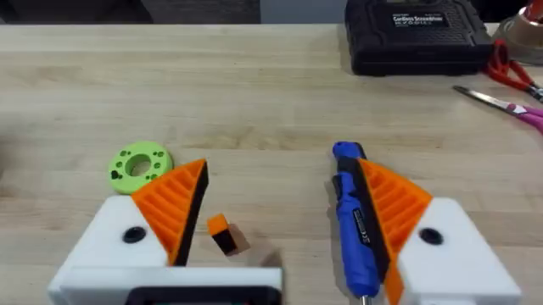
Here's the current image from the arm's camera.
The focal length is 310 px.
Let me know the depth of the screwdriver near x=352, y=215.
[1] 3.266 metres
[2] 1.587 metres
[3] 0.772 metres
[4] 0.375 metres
4
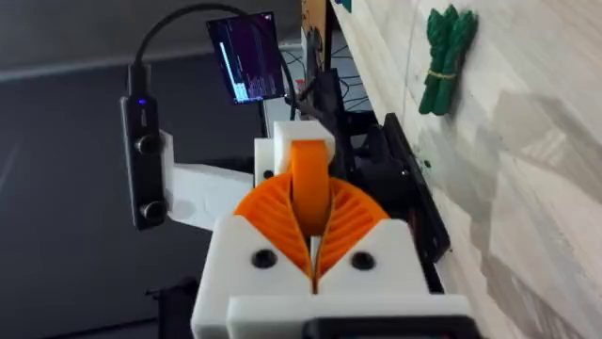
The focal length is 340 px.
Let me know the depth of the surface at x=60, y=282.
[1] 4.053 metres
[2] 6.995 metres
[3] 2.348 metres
3
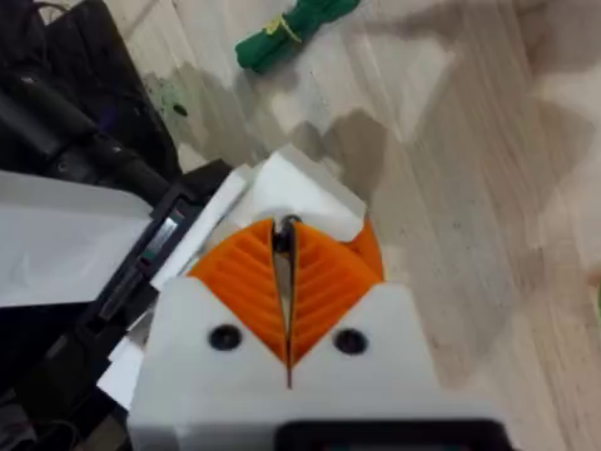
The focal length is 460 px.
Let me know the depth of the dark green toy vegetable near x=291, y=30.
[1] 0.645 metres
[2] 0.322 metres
2
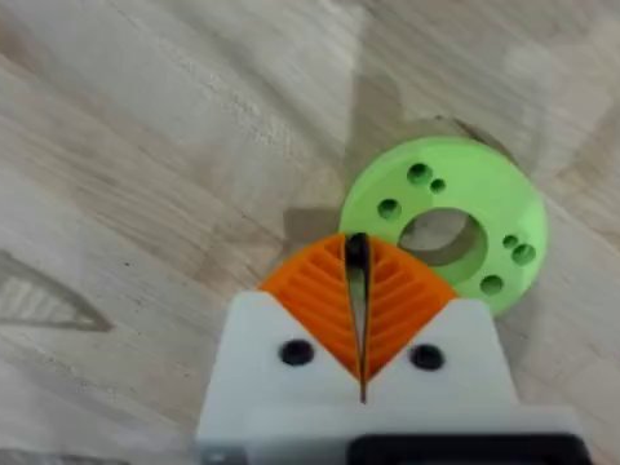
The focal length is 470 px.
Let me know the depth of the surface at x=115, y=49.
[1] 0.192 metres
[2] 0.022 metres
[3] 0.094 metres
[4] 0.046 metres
1
